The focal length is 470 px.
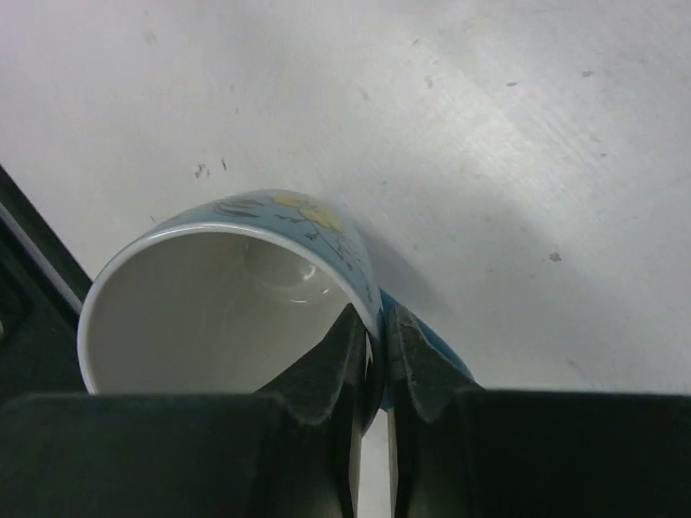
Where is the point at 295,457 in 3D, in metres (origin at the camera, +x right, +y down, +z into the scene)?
(-0.005, 0.019, 0.045)

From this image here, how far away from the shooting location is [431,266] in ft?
0.804

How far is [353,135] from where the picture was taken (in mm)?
254

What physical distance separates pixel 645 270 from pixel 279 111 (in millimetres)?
208

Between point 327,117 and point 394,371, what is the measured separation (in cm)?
19.6

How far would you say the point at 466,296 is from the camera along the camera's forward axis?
0.240m

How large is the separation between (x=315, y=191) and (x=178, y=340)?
128 millimetres

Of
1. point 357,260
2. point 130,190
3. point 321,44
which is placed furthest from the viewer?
point 130,190

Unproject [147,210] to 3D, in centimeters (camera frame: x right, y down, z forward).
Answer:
(-12.5, -3.1, 31.0)

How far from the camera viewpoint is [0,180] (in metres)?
0.345

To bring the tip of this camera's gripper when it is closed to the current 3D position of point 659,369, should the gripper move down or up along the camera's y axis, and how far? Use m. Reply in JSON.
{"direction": "down", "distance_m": 0.035}

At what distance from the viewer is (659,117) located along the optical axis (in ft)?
0.655

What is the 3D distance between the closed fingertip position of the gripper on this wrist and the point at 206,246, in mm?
67

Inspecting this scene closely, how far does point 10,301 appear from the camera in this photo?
1.130 feet

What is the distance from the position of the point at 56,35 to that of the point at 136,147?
9.8 cm

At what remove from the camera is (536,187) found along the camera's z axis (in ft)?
0.729

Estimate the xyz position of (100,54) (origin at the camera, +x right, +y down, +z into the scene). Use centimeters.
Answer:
(-15.6, -13.1, 31.1)

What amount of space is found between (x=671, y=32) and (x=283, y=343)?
21.6 cm

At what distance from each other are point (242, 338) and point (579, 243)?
160 millimetres

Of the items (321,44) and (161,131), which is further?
(161,131)

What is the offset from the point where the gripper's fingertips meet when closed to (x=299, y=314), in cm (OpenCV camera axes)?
(-2.8, 0.5, 4.6)

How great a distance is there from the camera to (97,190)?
0.323m

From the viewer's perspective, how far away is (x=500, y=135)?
22.6cm

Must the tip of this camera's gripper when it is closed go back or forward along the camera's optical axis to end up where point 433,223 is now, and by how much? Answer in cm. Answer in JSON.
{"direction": "forward", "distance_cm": 9.4}

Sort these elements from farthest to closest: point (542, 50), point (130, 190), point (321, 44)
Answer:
point (130, 190), point (321, 44), point (542, 50)

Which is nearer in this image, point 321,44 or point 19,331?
point 321,44

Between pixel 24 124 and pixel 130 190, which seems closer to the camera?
pixel 130 190
